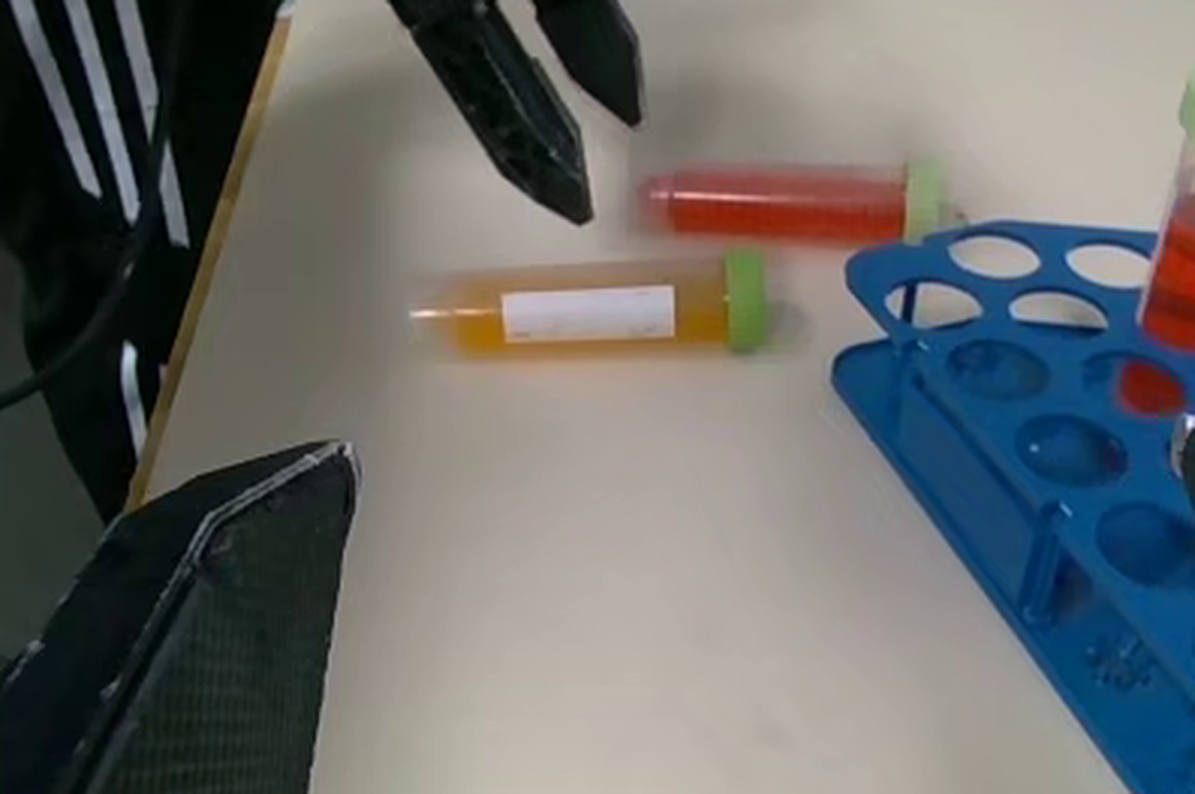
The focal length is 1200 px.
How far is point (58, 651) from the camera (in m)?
0.07
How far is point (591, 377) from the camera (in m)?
0.39
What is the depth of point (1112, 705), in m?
0.28
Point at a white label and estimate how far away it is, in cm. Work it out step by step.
Position in the image: (573, 317)
Edges: (504, 318), (675, 312)
Span in the image = sqrt((675 - 504)**2 + (318 - 312)**2) = 171 px
True span ~ 5.5 cm
Depth = focal length * true span / span in the image = 1200 * 5.5 / 171 = 38.6 cm
